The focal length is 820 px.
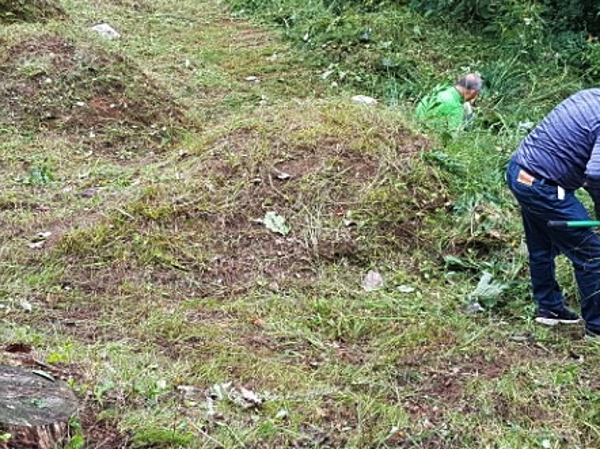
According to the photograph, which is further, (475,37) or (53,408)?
(475,37)

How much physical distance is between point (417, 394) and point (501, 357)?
0.59 meters

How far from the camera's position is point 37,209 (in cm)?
564

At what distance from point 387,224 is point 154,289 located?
5.48ft

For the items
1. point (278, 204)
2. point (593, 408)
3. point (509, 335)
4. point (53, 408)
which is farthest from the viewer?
point (278, 204)

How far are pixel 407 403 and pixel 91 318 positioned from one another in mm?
1785

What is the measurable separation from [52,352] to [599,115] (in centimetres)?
304

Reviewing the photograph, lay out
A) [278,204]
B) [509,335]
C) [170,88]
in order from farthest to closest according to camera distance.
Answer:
[170,88]
[278,204]
[509,335]

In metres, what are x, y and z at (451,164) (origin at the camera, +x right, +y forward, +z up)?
(1.13, 6.16, 0.45)

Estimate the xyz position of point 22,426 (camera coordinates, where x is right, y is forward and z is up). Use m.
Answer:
(-1.04, 3.07, -0.76)

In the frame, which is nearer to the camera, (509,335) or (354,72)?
(509,335)

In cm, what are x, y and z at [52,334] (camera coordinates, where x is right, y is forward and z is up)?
(-127, 421, -56)

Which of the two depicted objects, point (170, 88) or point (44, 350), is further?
point (170, 88)

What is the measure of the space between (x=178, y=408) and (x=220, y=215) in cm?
208

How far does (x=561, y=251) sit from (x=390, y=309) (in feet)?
3.36

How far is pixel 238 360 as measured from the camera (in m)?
4.15

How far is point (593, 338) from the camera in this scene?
450 cm

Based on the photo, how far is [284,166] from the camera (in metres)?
5.89

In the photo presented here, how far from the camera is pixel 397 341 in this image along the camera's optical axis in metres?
4.50

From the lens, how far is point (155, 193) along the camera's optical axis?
18.2ft

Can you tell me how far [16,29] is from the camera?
27.3 feet

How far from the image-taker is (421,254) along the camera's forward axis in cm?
542

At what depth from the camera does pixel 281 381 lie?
4.01 metres
